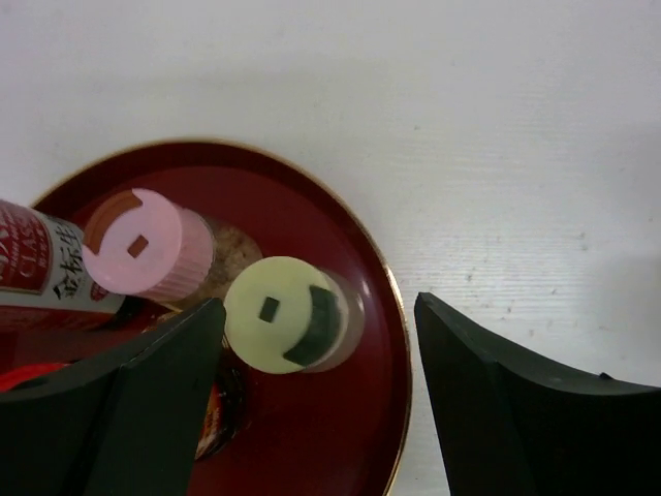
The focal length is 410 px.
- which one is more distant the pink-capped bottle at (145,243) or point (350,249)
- Point (350,249).
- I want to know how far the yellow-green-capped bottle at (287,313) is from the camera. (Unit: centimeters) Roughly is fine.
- About 16 centimeters.
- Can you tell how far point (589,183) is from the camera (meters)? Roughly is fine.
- About 0.27 meters.
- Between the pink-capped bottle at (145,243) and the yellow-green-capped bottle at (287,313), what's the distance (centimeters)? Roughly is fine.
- About 7 centimeters.
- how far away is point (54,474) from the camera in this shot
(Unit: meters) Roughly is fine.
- About 0.06 meters.
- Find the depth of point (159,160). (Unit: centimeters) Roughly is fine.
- About 29 centimeters.
